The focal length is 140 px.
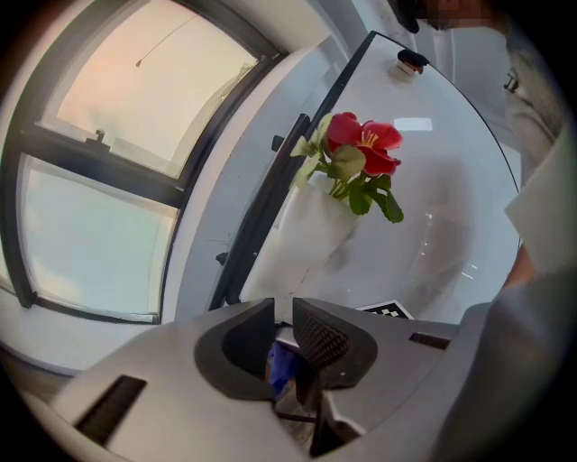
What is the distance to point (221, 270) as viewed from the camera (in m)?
0.196

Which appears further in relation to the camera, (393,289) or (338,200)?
(393,289)

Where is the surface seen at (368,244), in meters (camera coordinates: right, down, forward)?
(0.126, 0.022, 0.192)

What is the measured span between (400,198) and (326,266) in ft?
0.545

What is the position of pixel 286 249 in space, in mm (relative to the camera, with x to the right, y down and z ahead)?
(-1, 17, 127)

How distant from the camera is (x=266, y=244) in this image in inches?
5.39

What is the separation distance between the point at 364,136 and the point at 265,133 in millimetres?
296

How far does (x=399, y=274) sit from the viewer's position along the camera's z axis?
190mm

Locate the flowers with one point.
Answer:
[361,149]

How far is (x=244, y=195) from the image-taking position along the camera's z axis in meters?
0.325

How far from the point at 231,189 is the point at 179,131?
480mm

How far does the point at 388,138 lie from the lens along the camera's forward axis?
0.076 meters

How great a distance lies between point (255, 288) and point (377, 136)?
0.176 m

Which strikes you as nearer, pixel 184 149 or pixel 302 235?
pixel 302 235

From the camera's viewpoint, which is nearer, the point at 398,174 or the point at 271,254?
the point at 271,254

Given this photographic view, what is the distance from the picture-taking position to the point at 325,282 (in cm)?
20.2

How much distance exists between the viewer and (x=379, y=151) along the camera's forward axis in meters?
0.080

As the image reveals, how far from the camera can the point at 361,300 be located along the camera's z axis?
0.199m
